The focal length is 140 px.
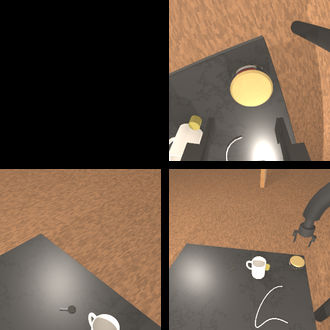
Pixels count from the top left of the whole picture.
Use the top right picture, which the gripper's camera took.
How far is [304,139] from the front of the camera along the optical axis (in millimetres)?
1393

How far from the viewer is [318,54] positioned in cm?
94.1

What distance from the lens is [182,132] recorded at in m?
0.332

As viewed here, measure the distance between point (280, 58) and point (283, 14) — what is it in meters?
0.298

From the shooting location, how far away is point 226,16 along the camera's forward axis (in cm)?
79.0

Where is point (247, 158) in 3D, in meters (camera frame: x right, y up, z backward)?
(-0.007, -0.280, -0.454)

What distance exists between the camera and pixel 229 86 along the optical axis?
0.309 meters

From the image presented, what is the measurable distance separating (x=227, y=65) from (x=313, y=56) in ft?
2.765

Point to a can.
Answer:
[251, 85]

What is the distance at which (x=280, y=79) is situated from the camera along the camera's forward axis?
101.8 cm

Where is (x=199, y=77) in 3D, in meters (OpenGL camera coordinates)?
(-0.109, 0.006, -0.295)

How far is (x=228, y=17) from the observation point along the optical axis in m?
0.795

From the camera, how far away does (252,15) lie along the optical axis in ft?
2.609

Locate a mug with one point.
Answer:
[180, 144]

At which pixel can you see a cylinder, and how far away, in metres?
(195, 122), 0.325 metres
